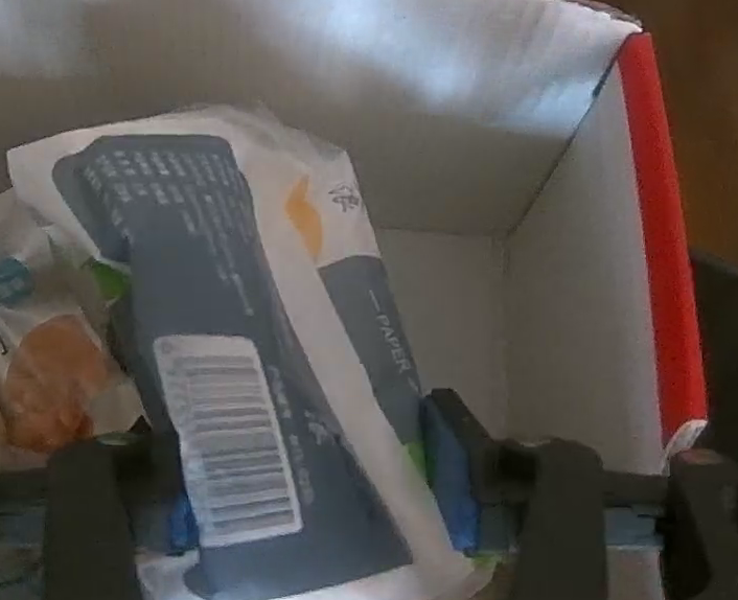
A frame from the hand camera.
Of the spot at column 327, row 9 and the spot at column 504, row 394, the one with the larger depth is the spot at column 504, row 394.
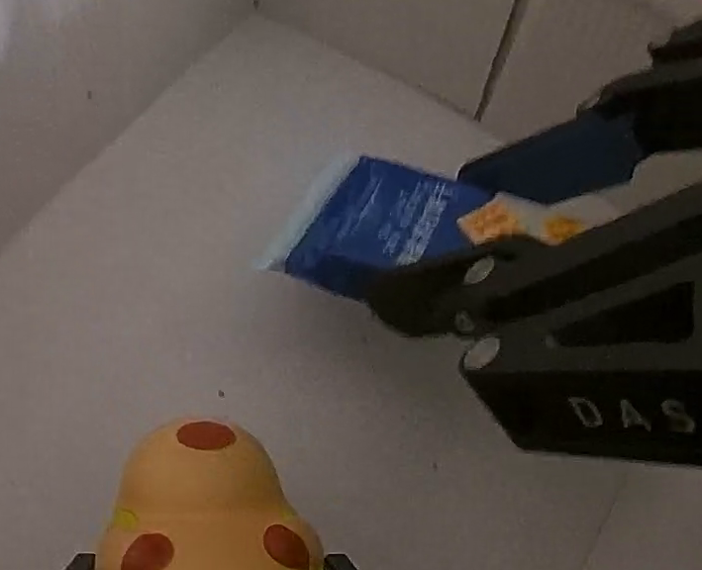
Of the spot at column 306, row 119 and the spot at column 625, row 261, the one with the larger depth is the spot at column 306, row 119.
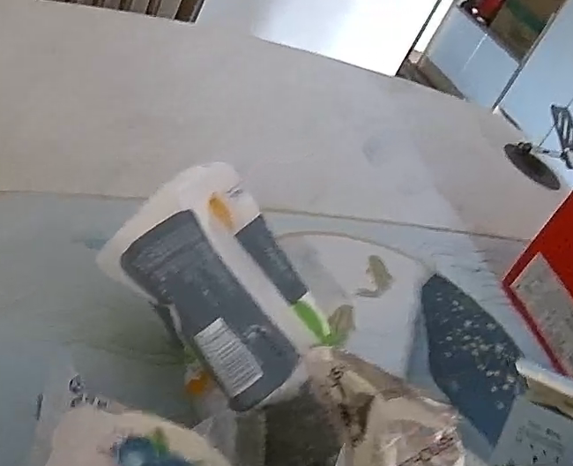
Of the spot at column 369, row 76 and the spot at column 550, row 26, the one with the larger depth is the spot at column 550, row 26.
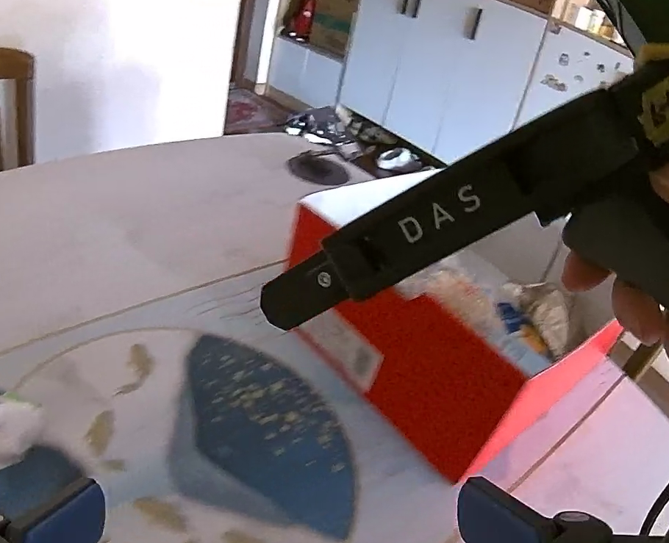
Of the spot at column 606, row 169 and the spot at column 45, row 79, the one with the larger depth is the spot at column 45, row 79.
